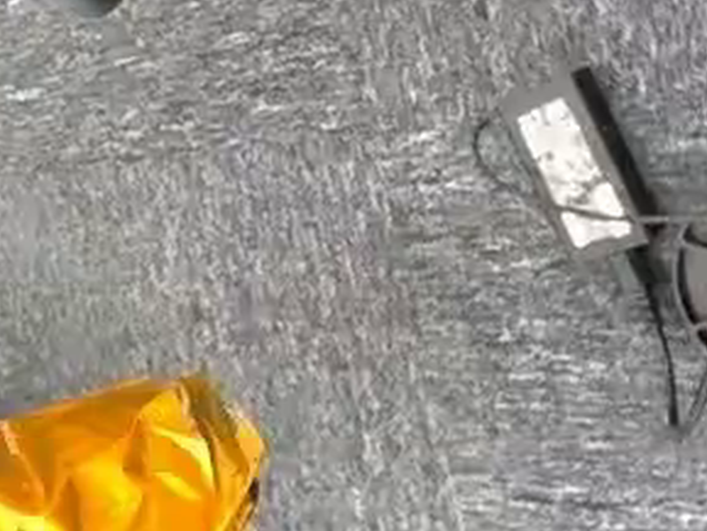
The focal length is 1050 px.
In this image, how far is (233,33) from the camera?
766 millimetres

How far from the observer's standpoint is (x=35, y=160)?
0.94 meters

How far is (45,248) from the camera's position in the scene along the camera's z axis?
0.96m

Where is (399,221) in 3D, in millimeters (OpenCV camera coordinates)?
(30, -32, 734)

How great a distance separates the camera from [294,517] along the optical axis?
35.10 inches

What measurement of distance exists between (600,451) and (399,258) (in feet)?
0.60

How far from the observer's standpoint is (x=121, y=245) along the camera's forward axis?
2.967 feet

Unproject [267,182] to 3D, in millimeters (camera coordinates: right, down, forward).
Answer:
(-67, -64, 791)

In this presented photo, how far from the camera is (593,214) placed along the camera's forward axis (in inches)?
24.86

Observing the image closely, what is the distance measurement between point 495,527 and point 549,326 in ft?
0.56

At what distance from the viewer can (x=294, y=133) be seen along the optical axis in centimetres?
76.2

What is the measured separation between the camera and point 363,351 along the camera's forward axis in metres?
0.79

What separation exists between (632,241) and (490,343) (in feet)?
0.46

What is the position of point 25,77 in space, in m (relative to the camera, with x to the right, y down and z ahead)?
(-0.295, -0.169, 0.909)

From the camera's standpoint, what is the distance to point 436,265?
73.0 cm
